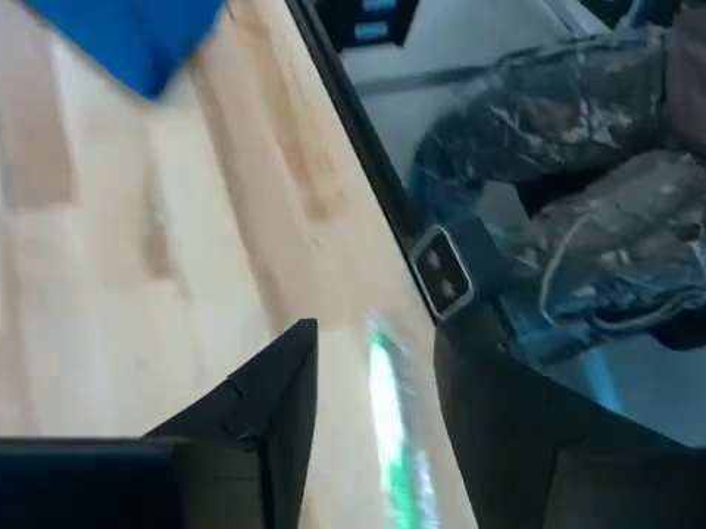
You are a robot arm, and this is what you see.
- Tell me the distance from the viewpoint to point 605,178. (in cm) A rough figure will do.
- Point 605,178 sits about 72 cm away.
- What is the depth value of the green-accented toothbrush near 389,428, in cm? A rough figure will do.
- Depth: 26 cm.
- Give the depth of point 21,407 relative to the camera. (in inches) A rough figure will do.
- Approximately 9 in.
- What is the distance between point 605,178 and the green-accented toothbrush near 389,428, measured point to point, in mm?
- The distance is about 618 mm.
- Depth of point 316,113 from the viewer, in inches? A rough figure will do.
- That's 14 in.
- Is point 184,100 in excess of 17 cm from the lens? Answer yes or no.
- Yes
